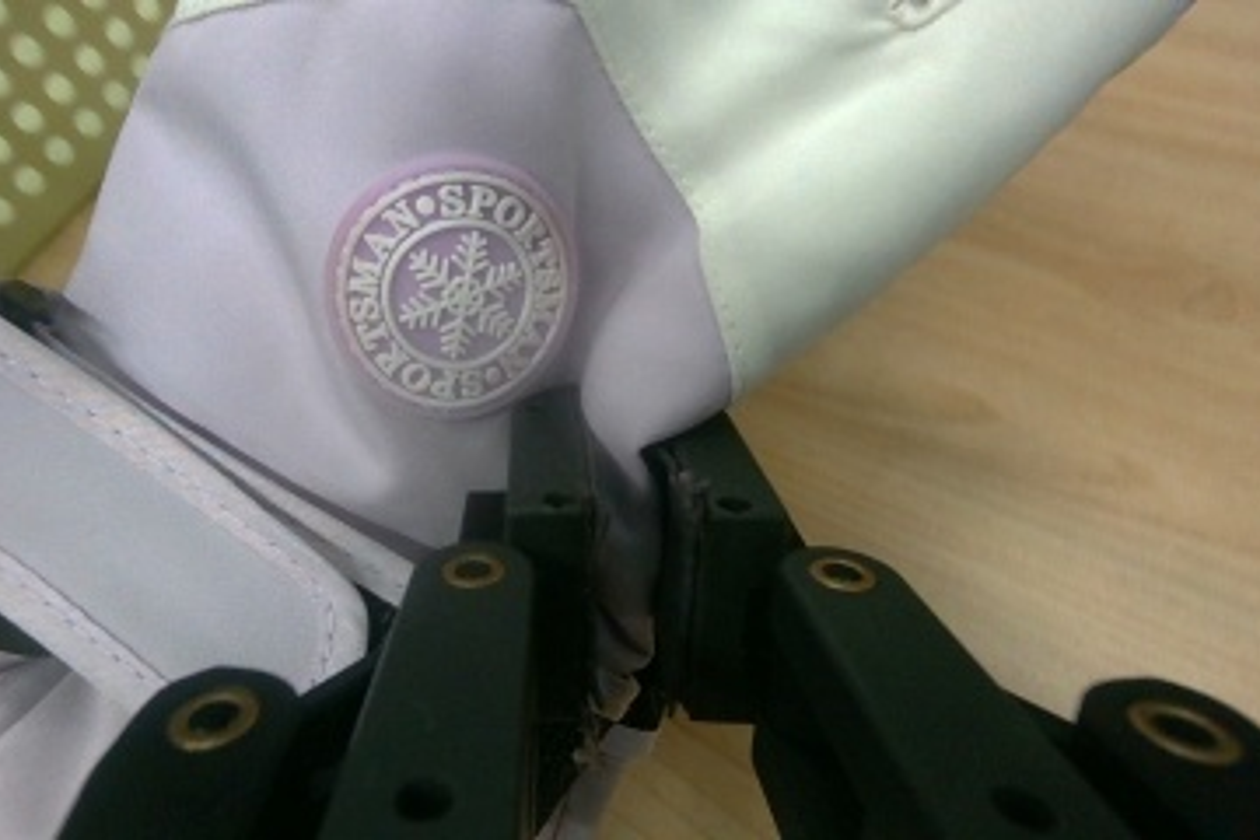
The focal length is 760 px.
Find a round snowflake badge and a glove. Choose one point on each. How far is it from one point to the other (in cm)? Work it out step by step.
Round snowflake badge: pixel (453, 288), depth: about 9.2 cm
Glove: pixel (463, 201), depth: about 8.7 cm
Difference in the image plane: about 1.0 cm
Depth difference = 9.2 - 8.7 = 0.5 cm
Distance = sqrt(difference in the image plane^2 + depth difference^2) = sqrt(1.0^2 + 0.5^2) = 1.1 cm
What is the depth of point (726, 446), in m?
0.092
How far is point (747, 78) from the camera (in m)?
0.084
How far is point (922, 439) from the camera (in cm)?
20.2
